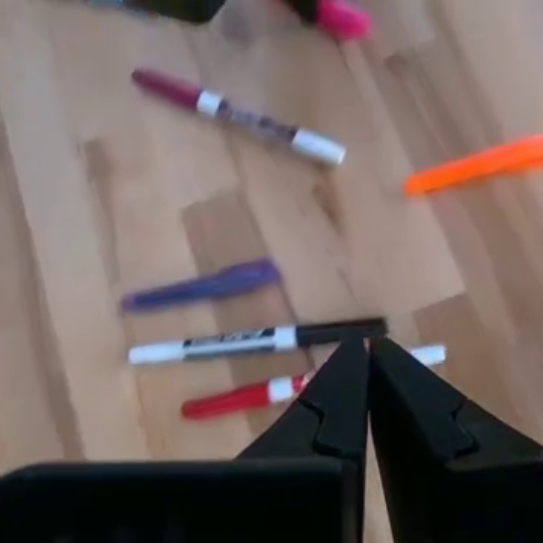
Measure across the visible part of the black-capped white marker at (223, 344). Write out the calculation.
Real span: about 13.6 cm
Opposite edges: (128, 355), (386, 326)
Span in the image = sqrt((386 - 128)^2 + (355 - 326)^2) = 260 px
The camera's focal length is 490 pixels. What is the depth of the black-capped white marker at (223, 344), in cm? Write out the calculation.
Distance = focal length * real span / span in the image = 490 * 13.6 / 260 = 25.6 cm
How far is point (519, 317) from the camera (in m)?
0.251
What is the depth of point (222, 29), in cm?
30.0
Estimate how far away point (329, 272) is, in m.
0.264
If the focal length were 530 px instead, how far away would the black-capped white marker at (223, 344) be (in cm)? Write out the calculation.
Distance = focal length * real span / span in the image = 530 * 13.6 / 260 = 27.7 cm
